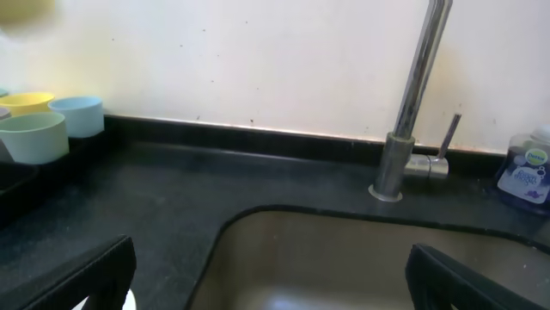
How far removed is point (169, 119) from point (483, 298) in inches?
21.03

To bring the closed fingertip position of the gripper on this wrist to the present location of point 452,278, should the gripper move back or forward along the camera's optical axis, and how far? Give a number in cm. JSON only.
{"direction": "back", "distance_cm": 2.5}

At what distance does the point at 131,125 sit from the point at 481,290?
0.56 metres

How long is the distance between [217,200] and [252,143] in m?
0.15

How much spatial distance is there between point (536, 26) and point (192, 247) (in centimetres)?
56.2

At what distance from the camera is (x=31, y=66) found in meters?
0.52

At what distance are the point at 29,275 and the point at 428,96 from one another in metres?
0.57

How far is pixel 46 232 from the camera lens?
317 mm

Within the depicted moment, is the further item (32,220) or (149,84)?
(149,84)

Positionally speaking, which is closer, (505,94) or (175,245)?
(175,245)

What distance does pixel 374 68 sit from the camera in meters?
0.45

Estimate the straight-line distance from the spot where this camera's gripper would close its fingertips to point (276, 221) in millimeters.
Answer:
268

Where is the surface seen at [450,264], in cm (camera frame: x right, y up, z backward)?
(5.0, -3.0, -7.8)

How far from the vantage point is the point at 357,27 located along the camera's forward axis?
1.409 ft

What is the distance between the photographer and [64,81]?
0.52 meters

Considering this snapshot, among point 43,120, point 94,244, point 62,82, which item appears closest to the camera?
point 94,244

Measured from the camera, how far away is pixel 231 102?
1.657 feet

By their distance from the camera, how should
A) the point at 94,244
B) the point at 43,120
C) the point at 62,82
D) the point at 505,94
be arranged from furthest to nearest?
the point at 62,82 → the point at 505,94 → the point at 43,120 → the point at 94,244

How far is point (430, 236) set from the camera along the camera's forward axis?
35.9cm

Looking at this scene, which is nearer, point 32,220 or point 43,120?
point 32,220

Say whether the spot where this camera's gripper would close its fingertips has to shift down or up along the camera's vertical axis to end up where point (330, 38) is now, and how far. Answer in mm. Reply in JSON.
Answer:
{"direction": "up", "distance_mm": 218}

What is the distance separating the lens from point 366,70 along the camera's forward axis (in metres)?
0.46

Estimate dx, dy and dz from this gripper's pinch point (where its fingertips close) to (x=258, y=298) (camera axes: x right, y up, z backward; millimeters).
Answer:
(-15, -108, -178)

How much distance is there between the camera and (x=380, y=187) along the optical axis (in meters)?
0.41

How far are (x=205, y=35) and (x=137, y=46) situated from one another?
12.3cm

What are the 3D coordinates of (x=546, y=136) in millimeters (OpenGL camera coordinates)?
(378, 30, -388)

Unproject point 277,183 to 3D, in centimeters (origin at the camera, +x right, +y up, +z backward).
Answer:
(0.5, -4.0, -42.9)
